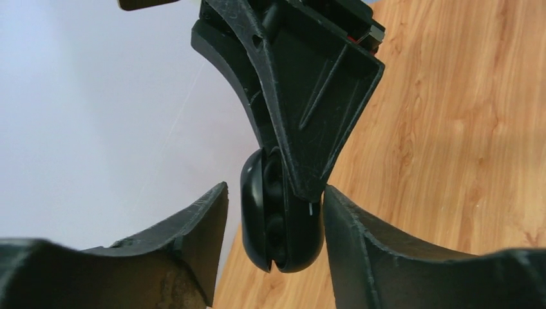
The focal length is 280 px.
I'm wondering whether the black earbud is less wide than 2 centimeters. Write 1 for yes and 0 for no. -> 0
